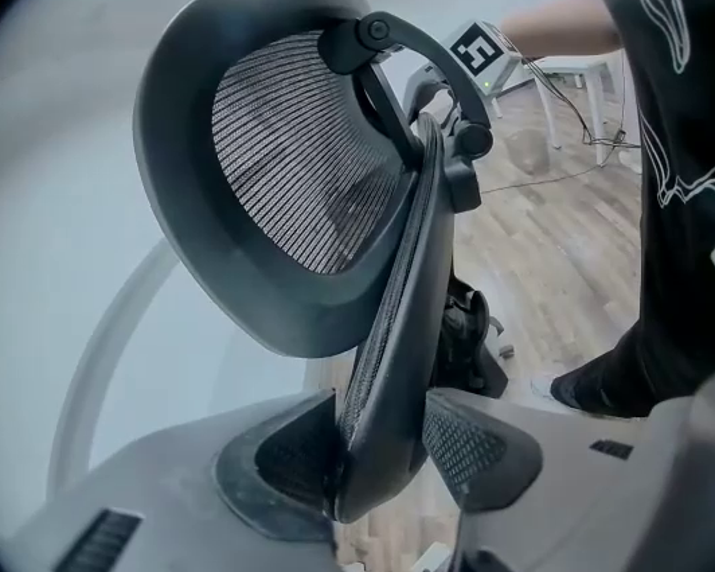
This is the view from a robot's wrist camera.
Please tell me the depth of point x=551, y=217 as seen from the camera. Give it in centimeters. Leave out the unit. Answer: 88.1
Which is at a greater distance from the camera, point x=538, y=311 or point x=206, y=388? Answer: point x=206, y=388
How far into the scene is point x=519, y=401, counting from the camera? Give it in centimeters. Leave out the unit. Answer: 62.8
What depth would a depth sensor at the camera report for point x=414, y=102? Give it in centimeters. Leave out the unit. Answer: 26.8
What's the range from the camera to point x=511, y=276? Give it in centimeters. Leave out the unit. Answer: 92.8
Please determine how far apart point x=519, y=401 and point x=551, y=217 are. Give it in centimeters. Leave out the unit. Answer: 106.3
Camera-to-point x=504, y=237 range? Give it in centimeters. Leave out the unit. Answer: 106.6
